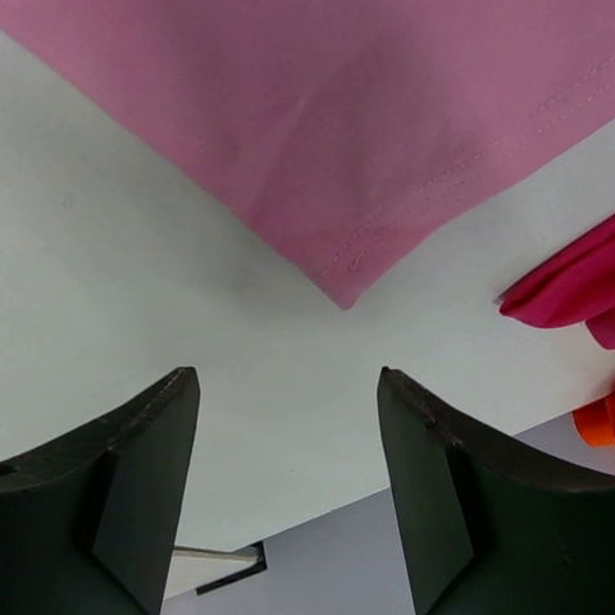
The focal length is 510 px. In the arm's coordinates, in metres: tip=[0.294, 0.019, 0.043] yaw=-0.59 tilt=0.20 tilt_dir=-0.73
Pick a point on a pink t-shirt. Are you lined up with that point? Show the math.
Pink t-shirt: at (347, 124)
Going straight down, the gripper lands at: (263, 280)
Error right in the image: about 0.025 m
Error up in the image: about 0.056 m
Image right, in the arm's axes = (cos(yaw), sin(yaw)) = (cos(-0.59), sin(-0.59)) = (0.831, -0.556)
Image up, in the arm's axes = (-sin(yaw), cos(yaw)) = (0.556, 0.831)
Move = error right * image right + error up * image up = 0.025 * (0.831, -0.556) + 0.056 * (0.556, 0.831) = (0.052, 0.033) m
New position = tip + move = (0.294, 0.019) + (0.052, 0.033) = (0.346, 0.052) m
Distance to move = sqrt(0.052^2 + 0.033^2) = 0.062 m
Lined up (within 0.02 m)? 0.062 >= 0.02, so no
